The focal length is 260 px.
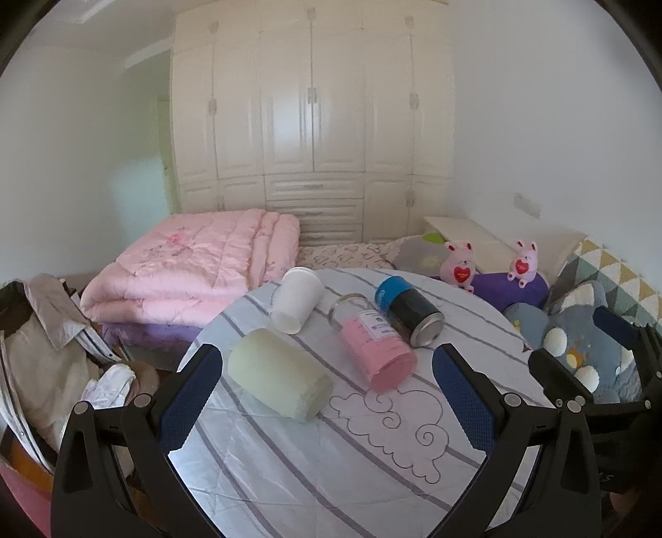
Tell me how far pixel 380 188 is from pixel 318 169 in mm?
532

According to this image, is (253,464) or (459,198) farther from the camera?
(459,198)

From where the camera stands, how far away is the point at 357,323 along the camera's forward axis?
1.057ft

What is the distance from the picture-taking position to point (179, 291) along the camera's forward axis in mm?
844

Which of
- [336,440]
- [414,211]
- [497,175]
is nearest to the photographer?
[336,440]

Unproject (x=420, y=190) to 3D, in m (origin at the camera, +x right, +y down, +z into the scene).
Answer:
(0.823, -0.704, 2.020)

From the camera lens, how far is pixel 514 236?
1.248 m

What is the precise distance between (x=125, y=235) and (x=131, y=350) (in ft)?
6.254

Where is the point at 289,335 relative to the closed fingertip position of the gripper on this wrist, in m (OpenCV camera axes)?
(-0.056, 0.063, 0.257)

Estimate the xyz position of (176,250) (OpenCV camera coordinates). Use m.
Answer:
(-0.708, -0.102, 1.066)

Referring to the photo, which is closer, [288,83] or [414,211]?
[288,83]

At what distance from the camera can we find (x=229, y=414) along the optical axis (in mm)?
257

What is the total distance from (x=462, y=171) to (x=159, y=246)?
2.215 m

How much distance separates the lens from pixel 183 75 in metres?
1.417

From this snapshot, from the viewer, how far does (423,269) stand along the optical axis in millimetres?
1223

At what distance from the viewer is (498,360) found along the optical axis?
0.311m

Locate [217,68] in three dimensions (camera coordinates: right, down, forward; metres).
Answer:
(-0.877, -1.667, 1.440)

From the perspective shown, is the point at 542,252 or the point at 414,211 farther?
the point at 414,211

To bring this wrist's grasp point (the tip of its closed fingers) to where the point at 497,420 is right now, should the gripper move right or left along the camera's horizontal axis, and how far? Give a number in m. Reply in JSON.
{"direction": "right", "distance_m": 0.053}

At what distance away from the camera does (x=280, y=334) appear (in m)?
0.389

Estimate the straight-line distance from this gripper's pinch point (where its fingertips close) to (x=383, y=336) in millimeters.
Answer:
182

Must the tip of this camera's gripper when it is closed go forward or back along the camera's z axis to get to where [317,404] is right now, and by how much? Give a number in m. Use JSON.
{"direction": "forward", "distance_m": 0.119}

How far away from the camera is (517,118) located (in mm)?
1002

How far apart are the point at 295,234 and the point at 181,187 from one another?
1297mm

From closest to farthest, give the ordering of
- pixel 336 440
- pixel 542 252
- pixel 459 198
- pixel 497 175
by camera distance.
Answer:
pixel 336 440, pixel 542 252, pixel 497 175, pixel 459 198

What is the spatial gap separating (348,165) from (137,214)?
2450 millimetres

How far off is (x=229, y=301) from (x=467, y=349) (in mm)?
786
